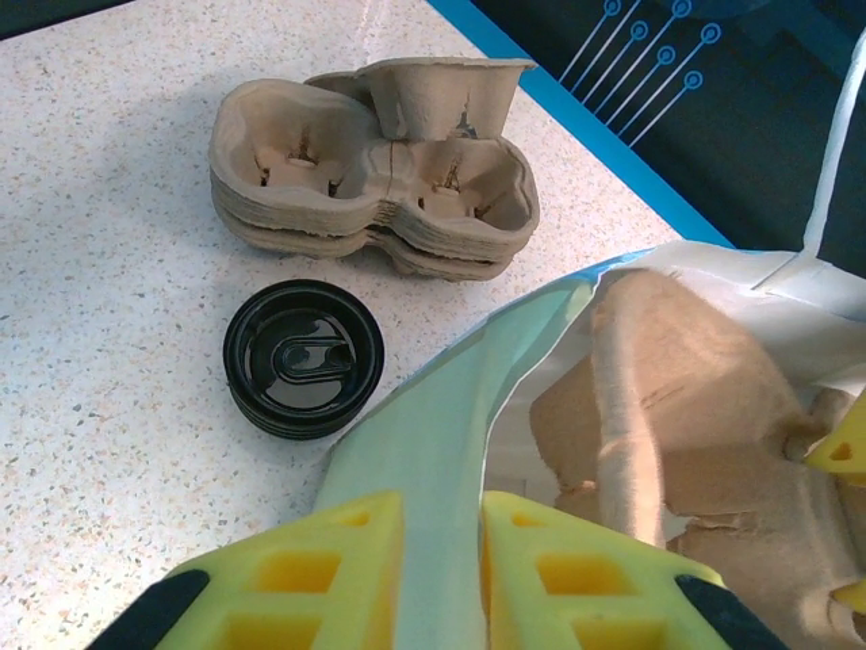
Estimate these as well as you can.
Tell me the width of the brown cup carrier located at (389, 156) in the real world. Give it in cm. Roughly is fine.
Best guess: 11 cm.
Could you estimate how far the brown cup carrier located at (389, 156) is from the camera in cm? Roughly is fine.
Looks like 34 cm.
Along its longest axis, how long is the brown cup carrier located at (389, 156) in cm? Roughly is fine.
21 cm.
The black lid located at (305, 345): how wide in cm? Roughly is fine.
About 9 cm, judging by the image.
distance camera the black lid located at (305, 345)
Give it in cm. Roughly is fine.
About 32 cm from the camera.
